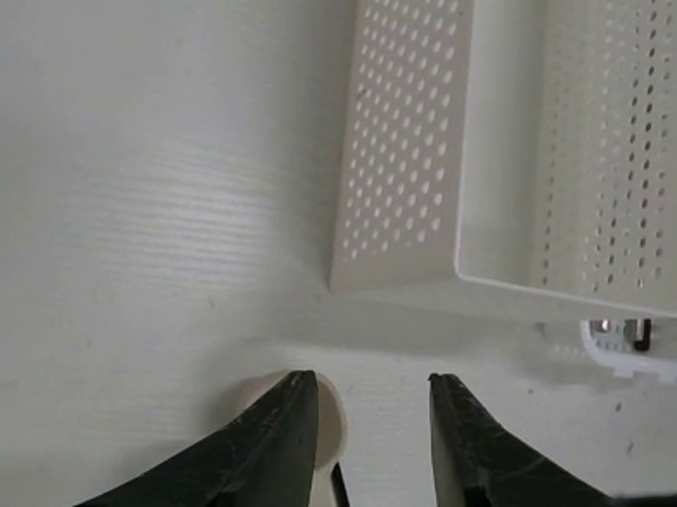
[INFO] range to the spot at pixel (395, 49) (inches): 12
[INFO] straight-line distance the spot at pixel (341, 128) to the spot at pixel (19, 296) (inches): 6
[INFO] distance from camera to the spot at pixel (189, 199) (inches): 11
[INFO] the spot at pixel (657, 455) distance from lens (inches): 16
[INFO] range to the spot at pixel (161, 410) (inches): 11
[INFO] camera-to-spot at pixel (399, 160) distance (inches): 11
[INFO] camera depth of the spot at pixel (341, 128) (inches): 13
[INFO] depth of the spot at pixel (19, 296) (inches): 10
